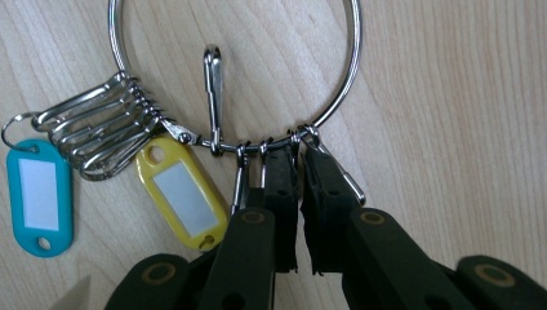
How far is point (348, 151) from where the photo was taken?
11.1cm

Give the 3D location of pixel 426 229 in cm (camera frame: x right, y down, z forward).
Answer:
(6.5, 3.2, 11.9)

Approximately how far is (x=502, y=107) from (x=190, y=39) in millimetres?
122

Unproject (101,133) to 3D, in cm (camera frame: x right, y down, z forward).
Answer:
(-6.3, -0.8, 10.1)

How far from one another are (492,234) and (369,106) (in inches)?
3.13

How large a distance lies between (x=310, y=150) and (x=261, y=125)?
0.071 ft

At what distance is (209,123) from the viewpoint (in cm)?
10.5

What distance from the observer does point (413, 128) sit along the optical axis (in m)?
0.110

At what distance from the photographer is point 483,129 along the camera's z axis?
0.111 meters

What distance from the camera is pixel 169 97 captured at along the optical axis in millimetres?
103

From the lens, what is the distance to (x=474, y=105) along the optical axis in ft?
0.358

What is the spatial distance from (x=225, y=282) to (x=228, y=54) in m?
0.078

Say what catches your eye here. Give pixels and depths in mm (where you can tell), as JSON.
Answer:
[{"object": "yellow tag", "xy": [177, 194], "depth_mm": 107}, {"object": "blue tag", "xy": [38, 194], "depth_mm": 103}, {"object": "key ring", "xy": [232, 78]}]

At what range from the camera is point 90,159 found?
0.103 m

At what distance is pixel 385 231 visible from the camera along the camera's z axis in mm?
64
